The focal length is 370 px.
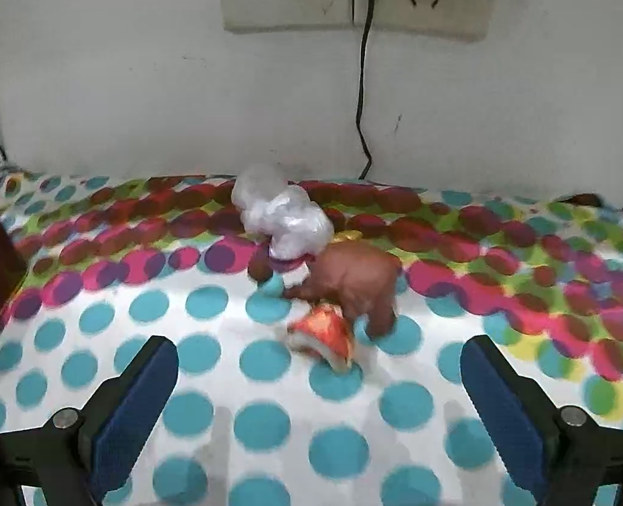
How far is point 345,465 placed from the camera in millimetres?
131

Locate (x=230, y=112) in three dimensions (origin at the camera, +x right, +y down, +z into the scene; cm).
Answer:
(-5.9, -10.1, 25.1)

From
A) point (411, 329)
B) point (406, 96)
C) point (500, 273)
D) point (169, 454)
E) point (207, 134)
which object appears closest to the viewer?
point (169, 454)

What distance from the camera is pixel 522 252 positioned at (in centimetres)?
21.2

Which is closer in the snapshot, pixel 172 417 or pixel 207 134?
pixel 172 417

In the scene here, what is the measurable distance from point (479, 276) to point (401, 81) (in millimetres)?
134

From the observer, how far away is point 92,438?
62 millimetres

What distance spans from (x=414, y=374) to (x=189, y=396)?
104 mm

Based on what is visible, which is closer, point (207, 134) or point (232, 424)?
point (232, 424)

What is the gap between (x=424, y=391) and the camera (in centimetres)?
15.3

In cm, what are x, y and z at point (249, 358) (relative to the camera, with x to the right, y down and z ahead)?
(-2.9, 5.0, 17.0)

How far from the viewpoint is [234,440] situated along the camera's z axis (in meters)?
0.140

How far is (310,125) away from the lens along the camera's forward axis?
25.1 centimetres

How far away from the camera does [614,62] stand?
17.0 centimetres

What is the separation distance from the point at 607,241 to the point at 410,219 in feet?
0.520

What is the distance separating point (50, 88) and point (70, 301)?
0.660 feet

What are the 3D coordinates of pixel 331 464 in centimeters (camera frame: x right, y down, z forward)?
(0.8, 8.5, 13.2)

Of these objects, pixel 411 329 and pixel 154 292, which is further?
pixel 154 292

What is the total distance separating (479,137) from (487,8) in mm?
94

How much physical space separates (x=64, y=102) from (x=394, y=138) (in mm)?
285

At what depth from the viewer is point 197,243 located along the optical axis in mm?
230

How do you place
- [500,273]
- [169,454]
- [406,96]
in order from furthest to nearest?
1. [406,96]
2. [500,273]
3. [169,454]

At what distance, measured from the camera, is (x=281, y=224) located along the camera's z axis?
207mm
